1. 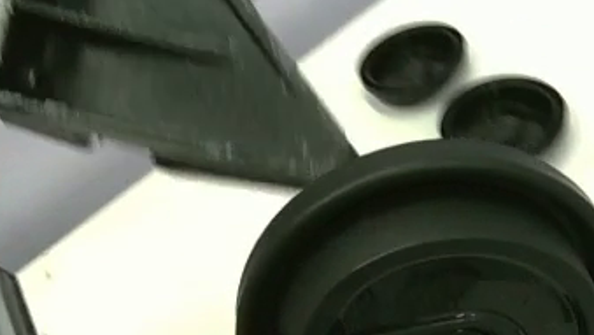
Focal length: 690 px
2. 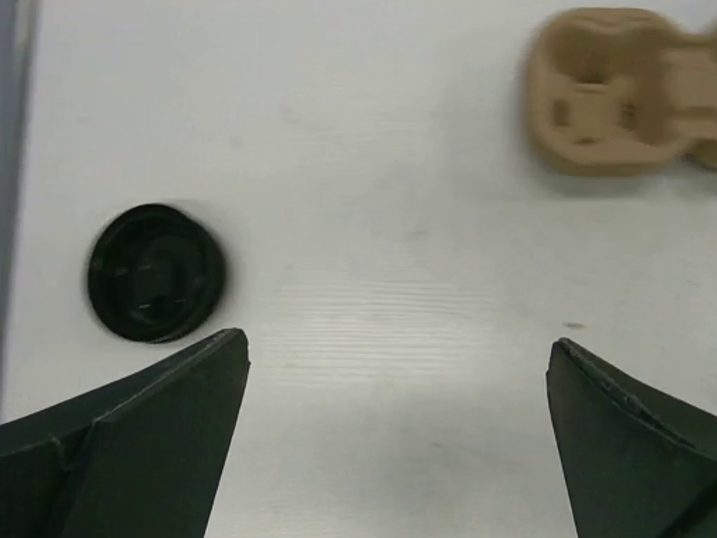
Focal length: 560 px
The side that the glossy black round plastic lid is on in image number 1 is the right.
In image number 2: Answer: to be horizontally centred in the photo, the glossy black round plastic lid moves right.
